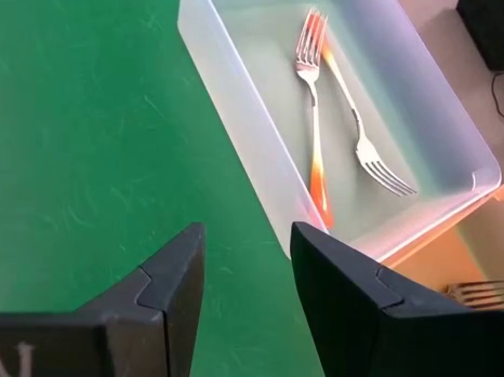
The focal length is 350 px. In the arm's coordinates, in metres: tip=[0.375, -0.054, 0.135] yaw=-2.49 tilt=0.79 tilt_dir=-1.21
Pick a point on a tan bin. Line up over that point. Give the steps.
Tan bin: pixel (495, 243)
Spot straight below the gripper: (179, 285)
Error right in the image ~ 0.273 m
Error up in the image ~ 0.042 m
Image right, in the arm's axes = (cos(yaw), sin(yaw)) = (cos(-2.49), sin(-2.49)) = (-0.795, -0.606)
Image up, in the arm's axes = (-sin(yaw), cos(yaw)) = (0.606, -0.795)
Move = error right * image right + error up * image up = 0.273 * (-0.795, -0.606) + 0.042 * (0.606, -0.795) = (-0.192, -0.199) m
Goal = tip + move = (0.375, -0.054) + (-0.192, -0.199) = (0.183, -0.253) m
Distance to move = sqrt((-0.192)**2 + (-0.199)**2) = 0.277 m
Already lined up (within 0.02 m)? 0.277 >= 0.02, so no
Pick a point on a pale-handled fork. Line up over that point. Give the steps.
Pale-handled fork: pixel (307, 62)
Spot straight below the gripper: (179, 285)
Error right in the image ~ 0.112 m
Error up in the image ~ 0.211 m
Image right, in the arm's axes = (cos(yaw), sin(yaw)) = (cos(-2.49), sin(-2.49)) = (-0.795, -0.606)
Image up, in the arm's axes = (-sin(yaw), cos(yaw)) = (0.606, -0.795)
Move = error right * image right + error up * image up = 0.112 * (-0.795, -0.606) + 0.211 * (0.606, -0.795) = (0.039, -0.236) m
Goal = tip + move = (0.375, -0.054) + (0.039, -0.236) = (0.414, -0.290) m
Distance to move = sqrt(0.039**2 + (-0.236)**2) = 0.239 m
Already lined up (within 0.02 m)? 0.239 >= 0.02, so no
